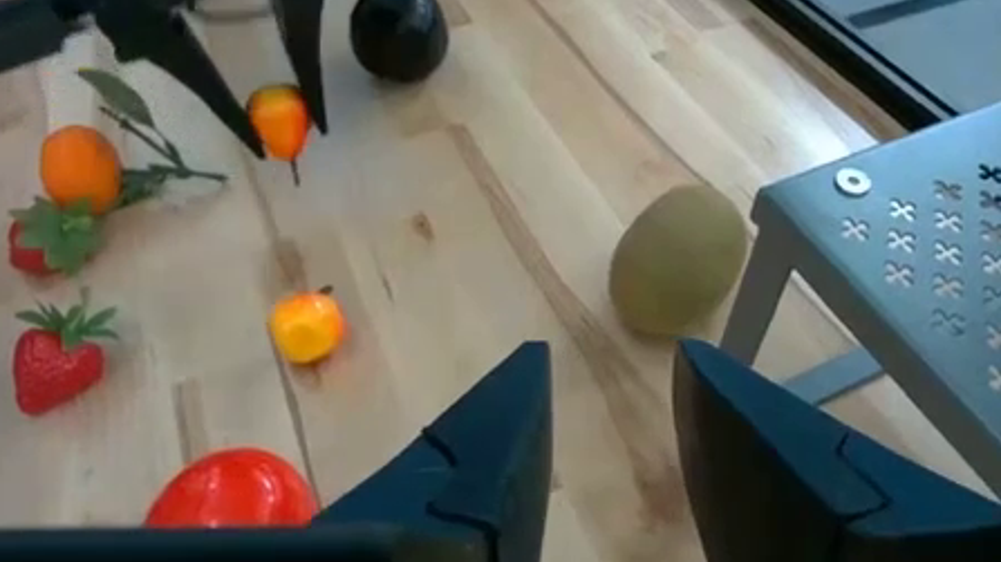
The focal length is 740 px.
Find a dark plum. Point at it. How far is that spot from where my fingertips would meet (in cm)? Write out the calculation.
Where the fingertips would meet: pixel (629, 379), depth ≈ 10.9 cm
Dark plum: pixel (397, 30), depth ≈ 42.0 cm
Ahead = object depth − fingertip depth = 42.0 − 10.9 = 31.1 cm
Right of the fingertips ≈ -10.3 cm
Down from the fingertips ≈ -14.7 cm
Distance = √(ahead² + right² + down²) = √(31.1² + (-10.3)² + (-14.7)²) = 35.9 cm
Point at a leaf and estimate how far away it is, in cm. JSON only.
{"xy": [119, 97], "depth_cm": 36.8}
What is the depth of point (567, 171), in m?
0.396
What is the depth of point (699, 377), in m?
0.092
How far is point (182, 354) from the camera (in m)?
0.319
